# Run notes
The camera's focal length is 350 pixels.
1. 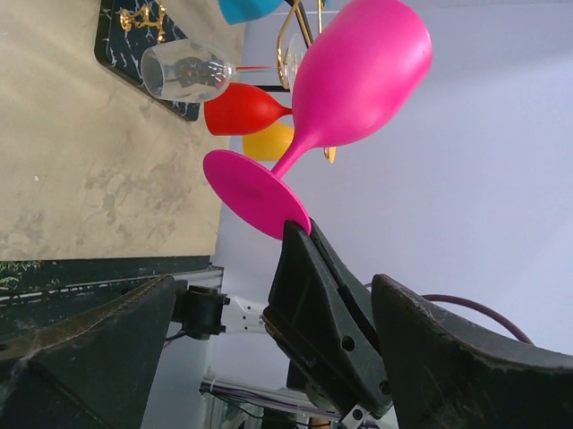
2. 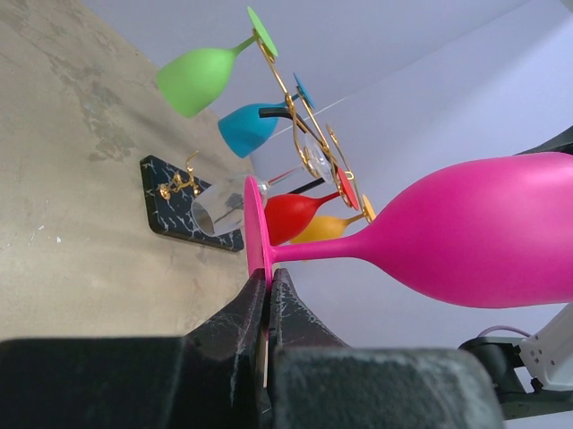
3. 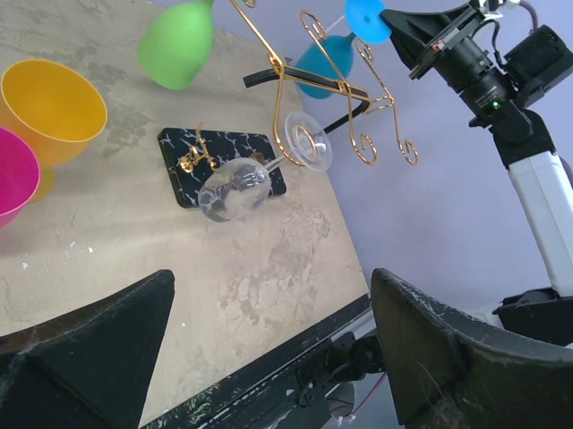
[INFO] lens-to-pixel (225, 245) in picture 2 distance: 0.709 m.
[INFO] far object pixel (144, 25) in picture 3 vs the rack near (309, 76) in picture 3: Pixel (144, 25) in picture 3.
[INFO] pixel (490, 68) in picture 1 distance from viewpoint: 0.846 m.
